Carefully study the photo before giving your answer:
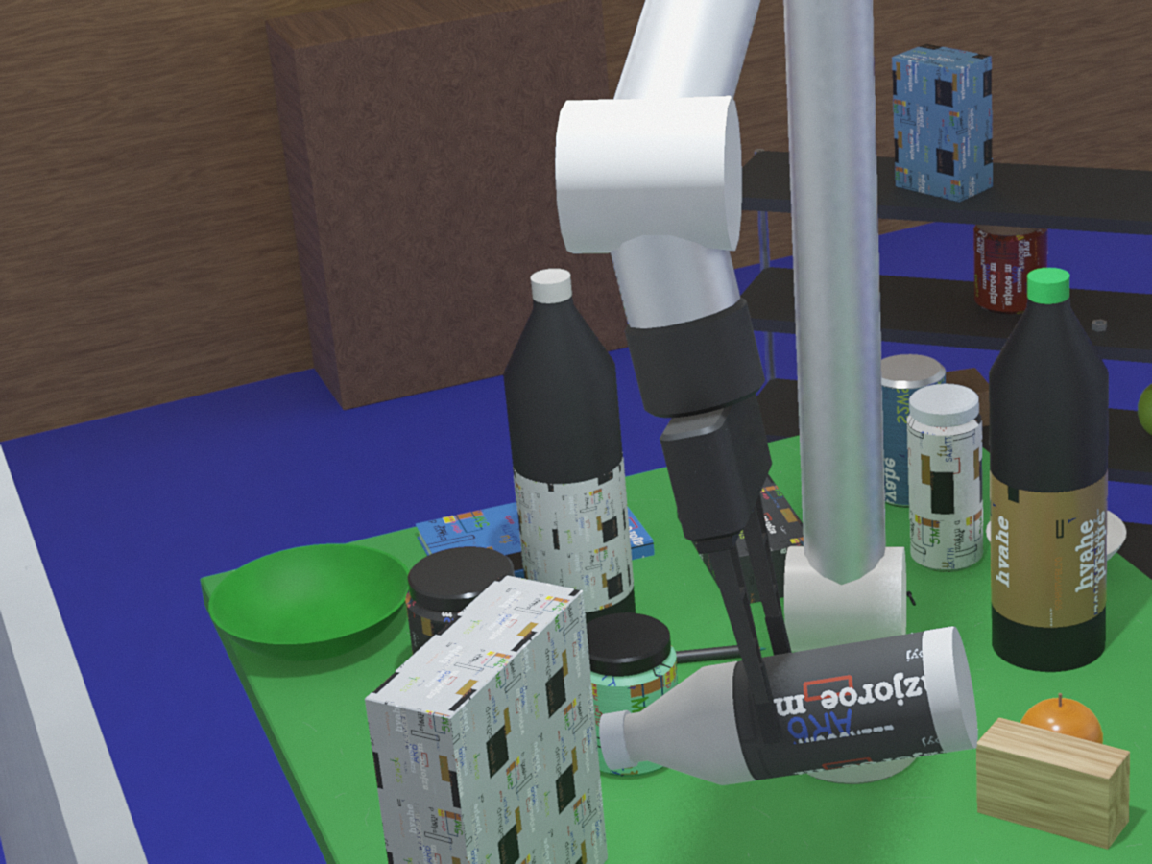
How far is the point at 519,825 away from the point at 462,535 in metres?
0.58

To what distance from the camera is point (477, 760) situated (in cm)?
149.3

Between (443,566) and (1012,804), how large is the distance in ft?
1.55

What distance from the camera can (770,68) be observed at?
478.8cm

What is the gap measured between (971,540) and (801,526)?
0.14 meters

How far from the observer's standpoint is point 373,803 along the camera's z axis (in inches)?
69.49

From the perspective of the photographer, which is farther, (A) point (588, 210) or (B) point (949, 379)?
(B) point (949, 379)

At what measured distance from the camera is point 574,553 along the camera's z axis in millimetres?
1891

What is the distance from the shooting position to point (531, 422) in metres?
1.85

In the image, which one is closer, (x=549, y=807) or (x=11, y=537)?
(x=11, y=537)

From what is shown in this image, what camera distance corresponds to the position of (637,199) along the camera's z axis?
1159 mm

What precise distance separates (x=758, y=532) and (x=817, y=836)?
477 millimetres

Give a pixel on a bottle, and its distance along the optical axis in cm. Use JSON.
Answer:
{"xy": [812, 709], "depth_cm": 122.5}

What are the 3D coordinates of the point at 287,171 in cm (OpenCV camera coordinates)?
(-53.4, -48.3, 444.9)

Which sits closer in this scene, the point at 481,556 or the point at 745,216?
the point at 481,556

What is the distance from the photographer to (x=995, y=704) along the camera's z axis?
1.82 meters

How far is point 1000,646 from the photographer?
187.0 cm

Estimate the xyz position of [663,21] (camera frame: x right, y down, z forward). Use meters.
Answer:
(0.045, -0.209, 1.226)
